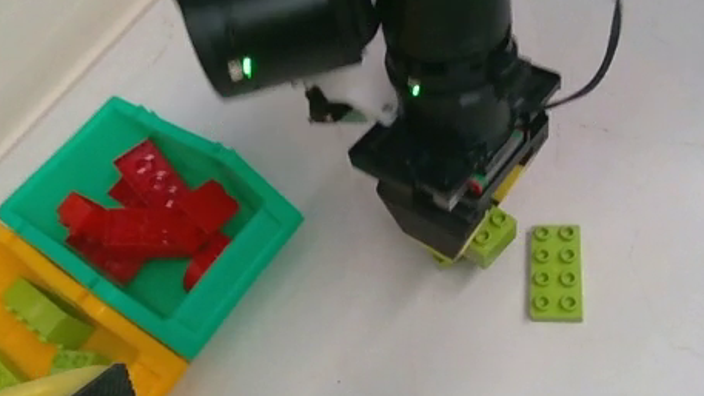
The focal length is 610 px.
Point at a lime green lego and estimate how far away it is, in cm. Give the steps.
Location: (555, 244)
Opposite edges: (530, 273), (579, 273)
Size in the image = 579 - 530 = 49 px
Actual size ≈ 3.0 cm
Distance = focal length * actual size / size in the image = 610 * 3.0 / 49 = 37.3 cm
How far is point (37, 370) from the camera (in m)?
0.433
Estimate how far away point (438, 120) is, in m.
0.272
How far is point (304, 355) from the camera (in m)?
0.400
